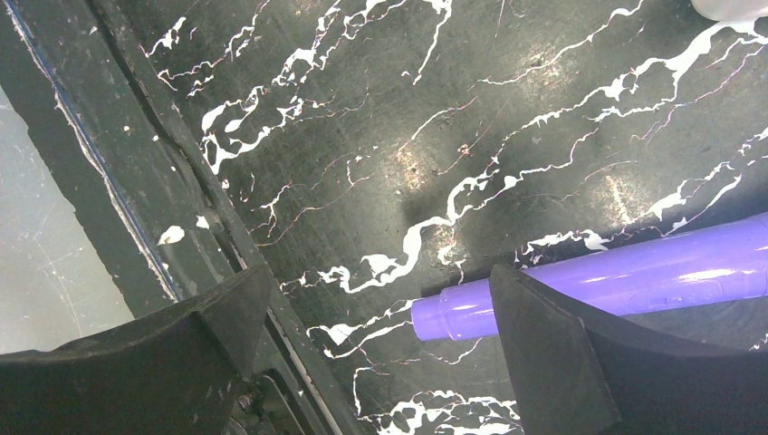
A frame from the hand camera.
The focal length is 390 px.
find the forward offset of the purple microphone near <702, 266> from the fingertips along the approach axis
Roughly 0.5 inches

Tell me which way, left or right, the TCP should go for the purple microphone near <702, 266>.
Right

